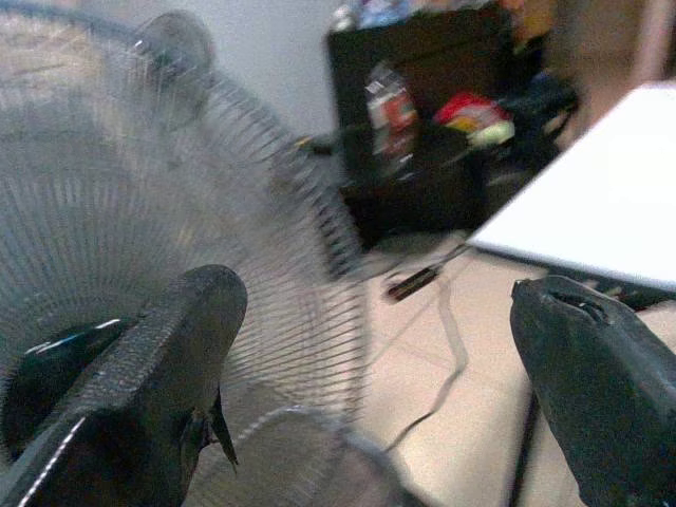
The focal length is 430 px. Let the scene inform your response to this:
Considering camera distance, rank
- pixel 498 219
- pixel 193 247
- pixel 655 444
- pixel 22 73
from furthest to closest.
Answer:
1. pixel 498 219
2. pixel 193 247
3. pixel 22 73
4. pixel 655 444

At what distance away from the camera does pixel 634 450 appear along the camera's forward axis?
0.062m

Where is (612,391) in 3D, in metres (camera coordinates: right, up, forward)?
(0.042, -0.020, 0.065)

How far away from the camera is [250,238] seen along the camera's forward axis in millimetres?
273

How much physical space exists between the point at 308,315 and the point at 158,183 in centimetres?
13.3

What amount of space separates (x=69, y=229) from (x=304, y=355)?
6.56 inches

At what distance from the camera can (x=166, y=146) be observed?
23.4 centimetres

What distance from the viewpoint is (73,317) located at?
21.3 cm

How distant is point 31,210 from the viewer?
0.655ft

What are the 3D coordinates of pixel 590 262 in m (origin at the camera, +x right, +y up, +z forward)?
(0.198, -0.002, 0.337)

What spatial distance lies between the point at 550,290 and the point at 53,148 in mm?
224

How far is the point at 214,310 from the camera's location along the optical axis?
0.268 feet

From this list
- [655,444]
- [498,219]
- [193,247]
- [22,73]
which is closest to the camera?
[655,444]

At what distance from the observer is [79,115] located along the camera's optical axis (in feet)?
0.684

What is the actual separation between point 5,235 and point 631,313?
239mm

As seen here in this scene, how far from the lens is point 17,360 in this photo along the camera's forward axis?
0.658 ft

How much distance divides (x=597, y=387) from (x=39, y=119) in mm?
242

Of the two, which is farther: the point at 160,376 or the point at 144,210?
the point at 144,210

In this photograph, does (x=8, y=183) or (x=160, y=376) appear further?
(x=8, y=183)

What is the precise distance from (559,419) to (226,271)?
7.2 centimetres

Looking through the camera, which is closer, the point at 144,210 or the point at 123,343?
the point at 123,343

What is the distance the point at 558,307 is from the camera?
3.12 inches

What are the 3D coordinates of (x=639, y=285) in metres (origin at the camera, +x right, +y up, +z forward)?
(0.218, -0.019, 0.309)
